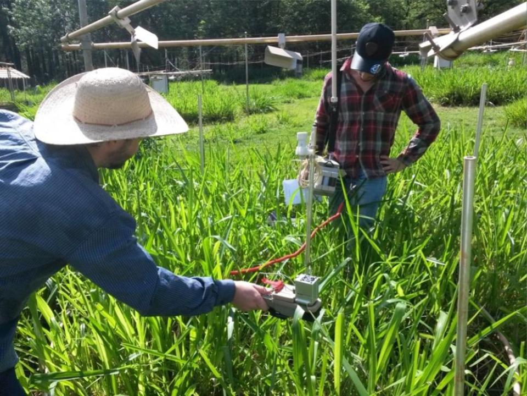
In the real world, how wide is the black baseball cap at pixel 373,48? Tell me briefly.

Looks like 0.20 m.

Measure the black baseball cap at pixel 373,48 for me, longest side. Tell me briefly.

Around 0.28 m, longest side.

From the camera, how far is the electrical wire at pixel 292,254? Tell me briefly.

The depth is 3.70 m.

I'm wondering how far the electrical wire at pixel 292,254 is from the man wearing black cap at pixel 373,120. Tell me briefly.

Around 1.24 m, point to point.

